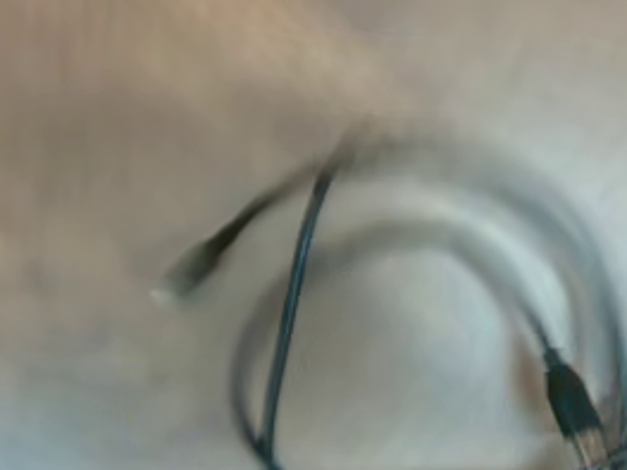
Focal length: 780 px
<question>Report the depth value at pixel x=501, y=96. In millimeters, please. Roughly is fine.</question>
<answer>343</answer>
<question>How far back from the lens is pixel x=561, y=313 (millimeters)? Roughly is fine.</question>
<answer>339</answer>
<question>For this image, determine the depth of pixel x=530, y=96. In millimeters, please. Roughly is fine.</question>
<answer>342</answer>
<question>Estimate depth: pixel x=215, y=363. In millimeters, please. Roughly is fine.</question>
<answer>346</answer>
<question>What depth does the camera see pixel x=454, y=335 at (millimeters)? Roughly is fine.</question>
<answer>341</answer>
